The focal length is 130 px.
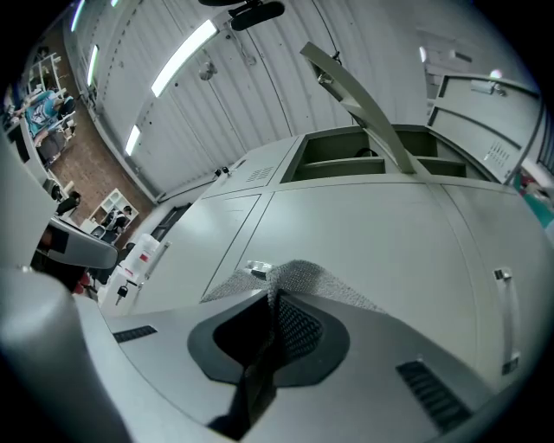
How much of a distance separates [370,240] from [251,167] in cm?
41.3

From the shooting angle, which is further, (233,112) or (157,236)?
(157,236)

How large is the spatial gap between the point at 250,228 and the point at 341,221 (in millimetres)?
129

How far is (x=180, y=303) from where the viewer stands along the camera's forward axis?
14.3 cm

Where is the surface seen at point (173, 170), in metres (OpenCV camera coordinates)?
(-2.416, -1.256, 2.511)

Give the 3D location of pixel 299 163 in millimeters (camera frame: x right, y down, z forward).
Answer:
(83, -209, 421)

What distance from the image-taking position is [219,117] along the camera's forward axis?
1426mm

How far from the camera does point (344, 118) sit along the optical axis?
1.124 meters

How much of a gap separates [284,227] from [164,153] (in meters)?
3.493

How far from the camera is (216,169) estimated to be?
2198 millimetres

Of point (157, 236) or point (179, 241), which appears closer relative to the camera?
point (179, 241)

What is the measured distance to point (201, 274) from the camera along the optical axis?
0.553 ft

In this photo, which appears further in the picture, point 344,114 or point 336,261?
point 344,114

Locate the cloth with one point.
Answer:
(305, 278)

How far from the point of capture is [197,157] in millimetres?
2061

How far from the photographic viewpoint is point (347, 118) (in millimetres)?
1121

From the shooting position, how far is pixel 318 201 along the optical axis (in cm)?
18.7

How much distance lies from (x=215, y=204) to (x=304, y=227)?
24.9cm
